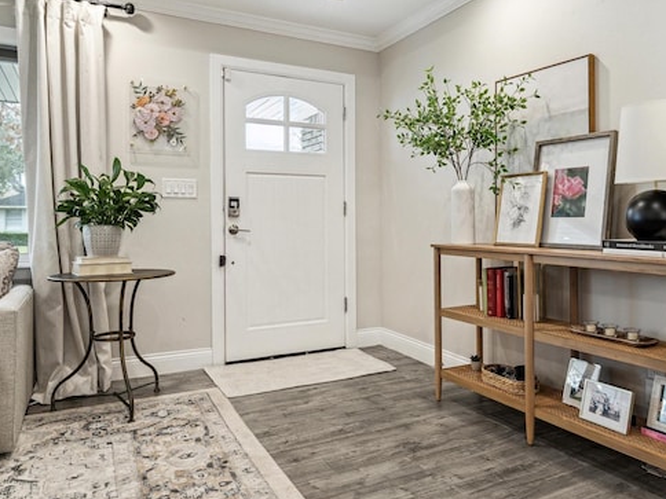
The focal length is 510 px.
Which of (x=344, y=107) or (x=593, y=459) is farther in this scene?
(x=344, y=107)

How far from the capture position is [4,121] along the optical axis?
10.9 ft

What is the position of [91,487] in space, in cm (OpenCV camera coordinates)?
(-91, 90, 204)

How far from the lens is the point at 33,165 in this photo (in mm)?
3094

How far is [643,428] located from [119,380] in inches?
118

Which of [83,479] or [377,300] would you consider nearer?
[83,479]

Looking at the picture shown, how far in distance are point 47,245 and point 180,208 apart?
0.82 m

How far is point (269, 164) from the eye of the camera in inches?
150

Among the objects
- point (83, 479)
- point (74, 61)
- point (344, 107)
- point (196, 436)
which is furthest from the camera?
point (344, 107)

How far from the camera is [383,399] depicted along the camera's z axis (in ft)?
9.69

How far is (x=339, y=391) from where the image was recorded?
313cm

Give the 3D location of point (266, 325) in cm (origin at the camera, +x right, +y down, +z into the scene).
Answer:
(-49, 56, 386)

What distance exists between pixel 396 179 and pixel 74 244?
2.24m

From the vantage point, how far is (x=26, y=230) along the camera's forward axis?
11.1ft

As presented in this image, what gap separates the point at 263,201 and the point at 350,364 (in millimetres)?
1347

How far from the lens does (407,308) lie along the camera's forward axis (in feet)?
12.8

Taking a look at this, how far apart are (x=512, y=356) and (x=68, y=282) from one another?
2.48 meters

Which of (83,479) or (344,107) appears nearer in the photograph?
(83,479)

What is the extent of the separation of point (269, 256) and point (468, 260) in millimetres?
1477

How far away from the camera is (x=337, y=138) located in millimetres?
4023

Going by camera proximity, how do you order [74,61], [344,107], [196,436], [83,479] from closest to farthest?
[83,479]
[196,436]
[74,61]
[344,107]

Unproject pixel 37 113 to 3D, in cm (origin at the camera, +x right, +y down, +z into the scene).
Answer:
(-169, -79, 305)

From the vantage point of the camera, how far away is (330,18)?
12.1 ft
